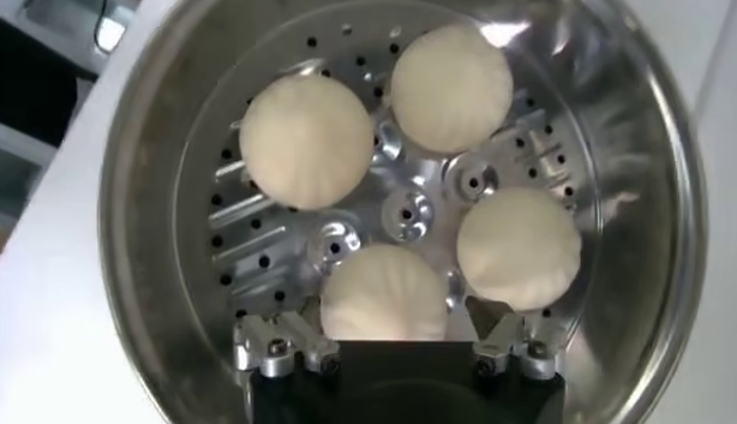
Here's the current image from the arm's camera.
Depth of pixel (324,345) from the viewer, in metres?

~0.148 metres.

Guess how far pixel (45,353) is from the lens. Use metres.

~0.349 metres.

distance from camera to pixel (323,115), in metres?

~0.199 metres.

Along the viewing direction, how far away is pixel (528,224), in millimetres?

~215 millimetres.

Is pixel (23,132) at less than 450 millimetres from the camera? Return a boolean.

False

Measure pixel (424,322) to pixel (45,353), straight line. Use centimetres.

~34.2 centimetres.

